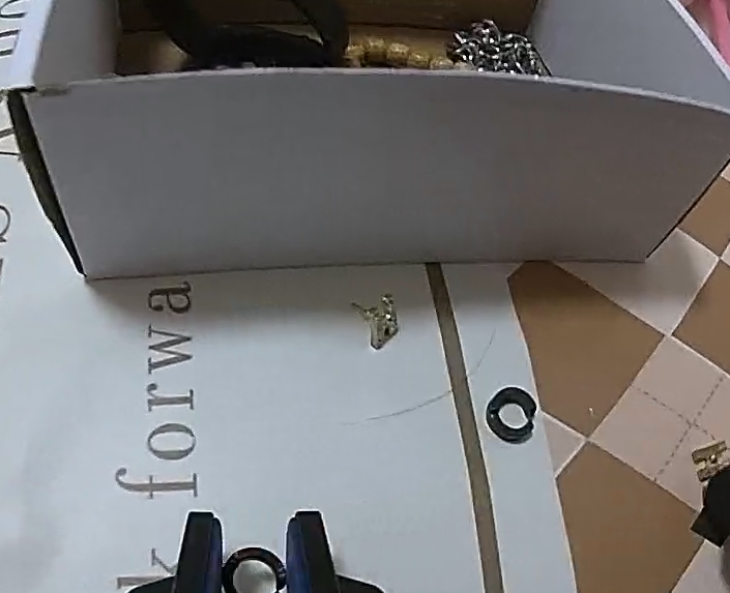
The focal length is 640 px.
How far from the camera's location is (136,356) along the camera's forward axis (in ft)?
0.506

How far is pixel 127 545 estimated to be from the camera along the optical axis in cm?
13.0

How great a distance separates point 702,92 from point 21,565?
0.221 metres

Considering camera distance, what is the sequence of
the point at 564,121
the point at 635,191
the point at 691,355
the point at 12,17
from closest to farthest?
the point at 564,121, the point at 635,191, the point at 691,355, the point at 12,17

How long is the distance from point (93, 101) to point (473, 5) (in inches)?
7.09

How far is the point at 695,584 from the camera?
0.149 meters

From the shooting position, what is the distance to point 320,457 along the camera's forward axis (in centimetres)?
15.0

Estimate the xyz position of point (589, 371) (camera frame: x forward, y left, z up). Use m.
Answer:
(0.177, -0.066, -0.020)

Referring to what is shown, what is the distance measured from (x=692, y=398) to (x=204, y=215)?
15.3 cm

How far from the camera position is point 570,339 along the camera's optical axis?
18.1 centimetres

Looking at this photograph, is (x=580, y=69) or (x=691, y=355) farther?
(x=580, y=69)

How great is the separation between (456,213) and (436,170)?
20mm

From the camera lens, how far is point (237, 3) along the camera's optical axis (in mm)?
217

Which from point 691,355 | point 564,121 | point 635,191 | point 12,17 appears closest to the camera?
point 564,121

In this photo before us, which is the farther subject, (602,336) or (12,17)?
(12,17)

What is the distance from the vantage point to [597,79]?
21.4 centimetres

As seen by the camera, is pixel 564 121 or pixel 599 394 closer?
pixel 564 121

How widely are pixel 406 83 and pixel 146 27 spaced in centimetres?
14.3

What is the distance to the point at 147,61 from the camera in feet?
0.689

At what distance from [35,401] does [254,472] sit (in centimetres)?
5.9

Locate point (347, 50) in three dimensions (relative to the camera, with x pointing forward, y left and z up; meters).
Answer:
(0.218, 0.004, 0.089)

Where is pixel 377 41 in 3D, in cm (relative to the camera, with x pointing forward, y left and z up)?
(22.2, -0.7, 9.4)

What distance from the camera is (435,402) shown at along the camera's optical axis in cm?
16.3
